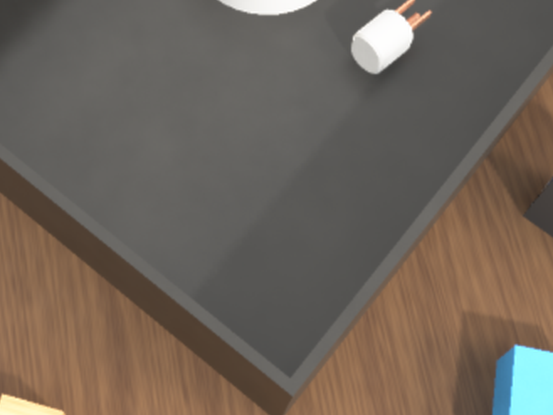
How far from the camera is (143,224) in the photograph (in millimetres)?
648

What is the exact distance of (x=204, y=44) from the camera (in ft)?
2.266

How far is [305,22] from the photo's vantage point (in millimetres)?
701

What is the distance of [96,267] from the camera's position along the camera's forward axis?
0.630m

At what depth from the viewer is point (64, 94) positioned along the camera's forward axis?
2.203 feet

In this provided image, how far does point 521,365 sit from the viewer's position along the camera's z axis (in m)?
0.606

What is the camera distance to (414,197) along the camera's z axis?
26.31 inches

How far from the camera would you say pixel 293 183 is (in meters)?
0.665
